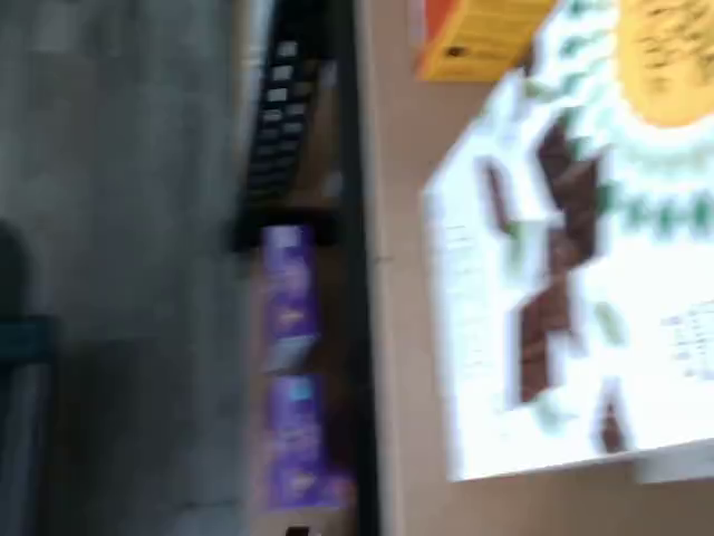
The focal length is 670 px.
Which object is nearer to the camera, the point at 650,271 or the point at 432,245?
the point at 650,271

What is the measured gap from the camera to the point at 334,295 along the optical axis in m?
1.022

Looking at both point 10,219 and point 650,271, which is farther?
point 10,219

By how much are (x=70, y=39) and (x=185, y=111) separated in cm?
22.9

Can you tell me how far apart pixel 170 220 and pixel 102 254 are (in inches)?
4.53

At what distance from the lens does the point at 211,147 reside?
1.144 m

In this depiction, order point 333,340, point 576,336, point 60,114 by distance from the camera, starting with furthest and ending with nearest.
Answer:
point 60,114, point 333,340, point 576,336

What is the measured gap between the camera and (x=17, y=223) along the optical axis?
1.022 m

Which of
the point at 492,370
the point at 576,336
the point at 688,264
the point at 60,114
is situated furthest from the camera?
the point at 60,114

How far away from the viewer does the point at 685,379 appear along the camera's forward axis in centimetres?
16.4

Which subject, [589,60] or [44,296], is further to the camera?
[44,296]

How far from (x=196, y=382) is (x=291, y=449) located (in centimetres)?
32.4

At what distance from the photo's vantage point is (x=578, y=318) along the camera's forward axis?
207mm

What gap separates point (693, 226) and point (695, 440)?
51 mm

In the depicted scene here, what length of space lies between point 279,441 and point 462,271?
1.640 feet

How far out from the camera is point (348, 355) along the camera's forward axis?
36.7 cm

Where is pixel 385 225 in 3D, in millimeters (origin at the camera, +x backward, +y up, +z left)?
(-335, 28, -9)

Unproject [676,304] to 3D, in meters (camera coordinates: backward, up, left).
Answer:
(-0.167, -0.006, -0.076)

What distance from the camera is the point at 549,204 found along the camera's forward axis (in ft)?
0.739

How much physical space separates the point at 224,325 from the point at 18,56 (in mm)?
572

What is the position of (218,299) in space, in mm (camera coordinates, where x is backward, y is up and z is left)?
(-1055, -31, 233)

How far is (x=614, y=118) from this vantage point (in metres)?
0.194

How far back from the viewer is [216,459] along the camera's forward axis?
97.3cm
